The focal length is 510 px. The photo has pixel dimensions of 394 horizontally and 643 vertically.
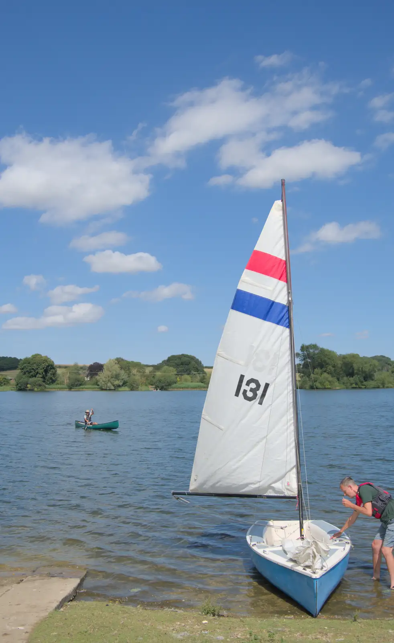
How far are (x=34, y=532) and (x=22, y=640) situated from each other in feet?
23.8

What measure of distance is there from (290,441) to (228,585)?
3.03m

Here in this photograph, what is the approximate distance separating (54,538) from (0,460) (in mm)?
14877

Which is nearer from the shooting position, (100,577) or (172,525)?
(100,577)

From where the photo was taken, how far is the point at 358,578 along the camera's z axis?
10.1 m

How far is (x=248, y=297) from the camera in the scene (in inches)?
403

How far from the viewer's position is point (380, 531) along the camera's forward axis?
9672 millimetres

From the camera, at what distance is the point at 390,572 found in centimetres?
944

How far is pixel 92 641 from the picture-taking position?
684 cm

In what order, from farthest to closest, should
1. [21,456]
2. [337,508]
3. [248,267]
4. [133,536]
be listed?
[21,456]
[337,508]
[133,536]
[248,267]

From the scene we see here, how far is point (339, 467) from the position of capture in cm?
2317

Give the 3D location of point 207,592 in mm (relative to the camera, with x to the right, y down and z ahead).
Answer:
(201, 5111, 9617)

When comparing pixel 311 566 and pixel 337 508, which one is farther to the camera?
pixel 337 508

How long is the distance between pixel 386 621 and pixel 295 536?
8.58 feet

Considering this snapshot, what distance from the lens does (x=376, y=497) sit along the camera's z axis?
9.34 metres

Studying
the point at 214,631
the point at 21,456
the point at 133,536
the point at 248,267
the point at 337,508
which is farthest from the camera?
the point at 21,456

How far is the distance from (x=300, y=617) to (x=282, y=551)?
1196 millimetres

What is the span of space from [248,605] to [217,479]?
7.73 ft

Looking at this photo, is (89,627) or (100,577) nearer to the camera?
(89,627)

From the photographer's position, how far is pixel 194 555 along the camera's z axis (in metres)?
11.8

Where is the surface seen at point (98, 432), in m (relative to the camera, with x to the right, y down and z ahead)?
(-7.86, 8.86, 40.75)

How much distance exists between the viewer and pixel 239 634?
7.12 meters

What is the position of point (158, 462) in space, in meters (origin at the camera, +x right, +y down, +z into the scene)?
(-1.95, 7.10, 25.67)
